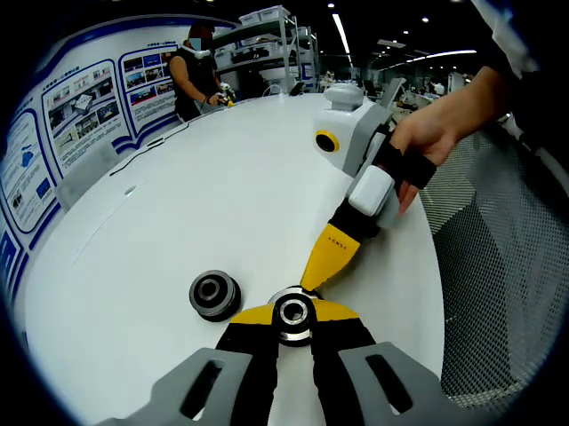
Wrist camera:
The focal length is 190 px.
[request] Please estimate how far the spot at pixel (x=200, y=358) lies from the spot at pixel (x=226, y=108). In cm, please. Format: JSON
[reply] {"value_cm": 142.1}
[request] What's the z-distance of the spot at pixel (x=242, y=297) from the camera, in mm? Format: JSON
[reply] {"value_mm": 149}
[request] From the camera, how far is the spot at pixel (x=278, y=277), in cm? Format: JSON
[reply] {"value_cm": 16.2}
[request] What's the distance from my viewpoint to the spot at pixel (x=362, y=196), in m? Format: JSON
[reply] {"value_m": 0.118}
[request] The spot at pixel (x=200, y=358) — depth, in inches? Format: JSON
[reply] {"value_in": 2.1}
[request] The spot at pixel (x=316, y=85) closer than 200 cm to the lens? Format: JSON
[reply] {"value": false}
